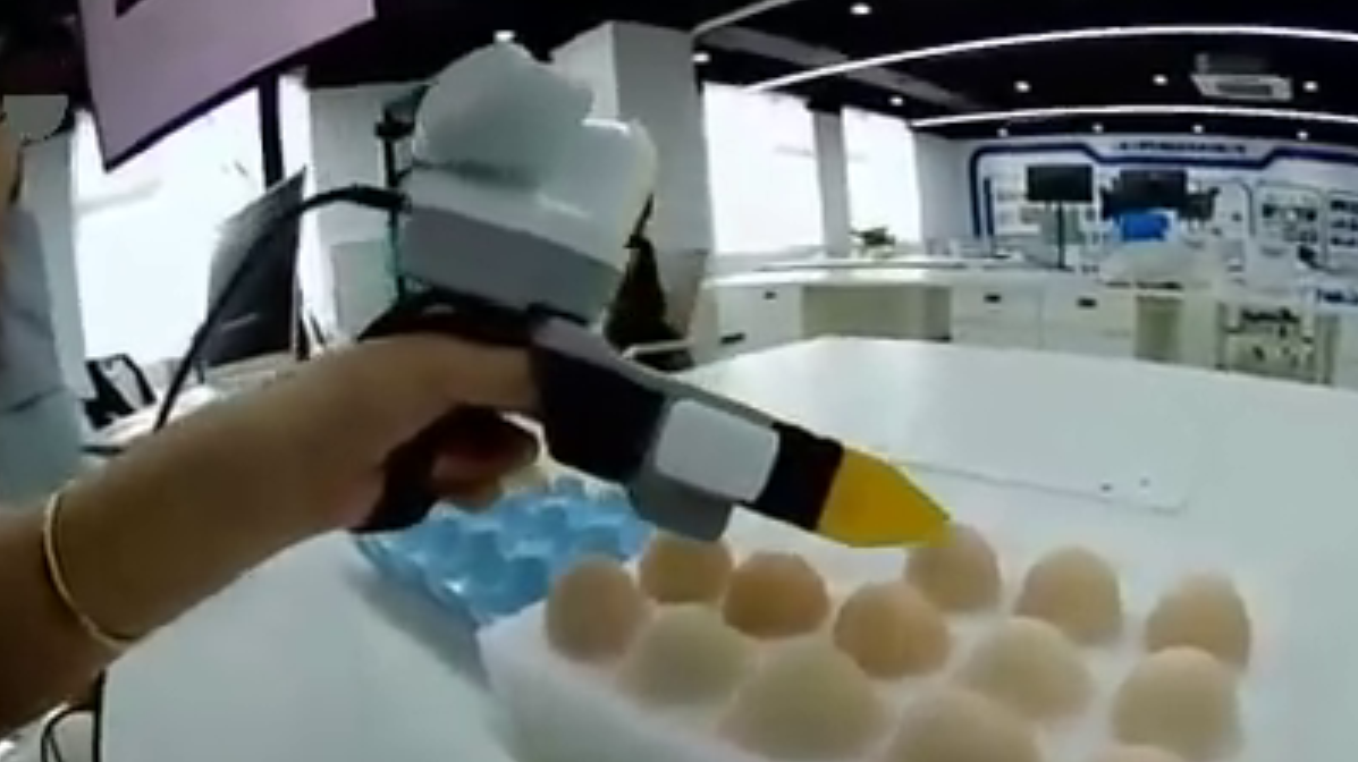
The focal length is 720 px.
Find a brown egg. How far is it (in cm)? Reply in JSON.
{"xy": [774, 600], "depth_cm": 28.0}
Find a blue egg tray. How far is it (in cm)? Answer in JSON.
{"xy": [485, 566], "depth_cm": 36.9}
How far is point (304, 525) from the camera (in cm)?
17.7
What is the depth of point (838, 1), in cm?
413.9
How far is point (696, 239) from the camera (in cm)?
470.3
